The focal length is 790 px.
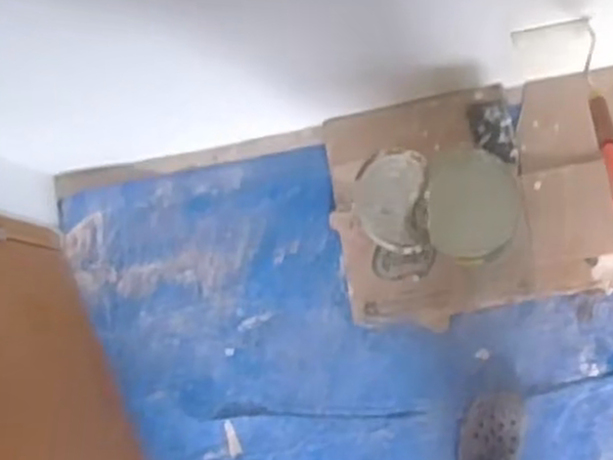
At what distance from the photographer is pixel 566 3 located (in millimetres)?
1123

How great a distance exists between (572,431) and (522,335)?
183 mm

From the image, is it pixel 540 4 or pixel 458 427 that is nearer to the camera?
pixel 540 4

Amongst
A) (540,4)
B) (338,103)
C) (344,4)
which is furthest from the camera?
(338,103)

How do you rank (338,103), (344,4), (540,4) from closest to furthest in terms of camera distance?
(540,4) → (344,4) → (338,103)

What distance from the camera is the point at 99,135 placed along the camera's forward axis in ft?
5.102

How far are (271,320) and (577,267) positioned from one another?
55.1 centimetres

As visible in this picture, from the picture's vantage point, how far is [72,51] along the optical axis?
1.456 metres

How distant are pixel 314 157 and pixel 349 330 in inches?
12.64

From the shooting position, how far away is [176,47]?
57.05 inches

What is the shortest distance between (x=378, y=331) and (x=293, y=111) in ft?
1.433

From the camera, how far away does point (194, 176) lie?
5.045ft

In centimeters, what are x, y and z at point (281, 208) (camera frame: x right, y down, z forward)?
(-4.1, -3.7, 146.8)

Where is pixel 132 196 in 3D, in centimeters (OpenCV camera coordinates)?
(-32.0, -6.0, 155.4)

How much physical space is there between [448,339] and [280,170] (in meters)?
0.439

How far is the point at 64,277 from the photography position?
4.984 feet

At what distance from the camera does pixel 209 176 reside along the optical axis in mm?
1536

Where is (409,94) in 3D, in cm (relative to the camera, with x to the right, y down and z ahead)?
(18.2, -23.3, 138.2)

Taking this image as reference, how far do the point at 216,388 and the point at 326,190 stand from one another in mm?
408

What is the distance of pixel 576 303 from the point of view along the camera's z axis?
1287 mm

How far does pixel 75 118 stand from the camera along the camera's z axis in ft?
5.004

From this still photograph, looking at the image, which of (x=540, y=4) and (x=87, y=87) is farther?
(x=87, y=87)
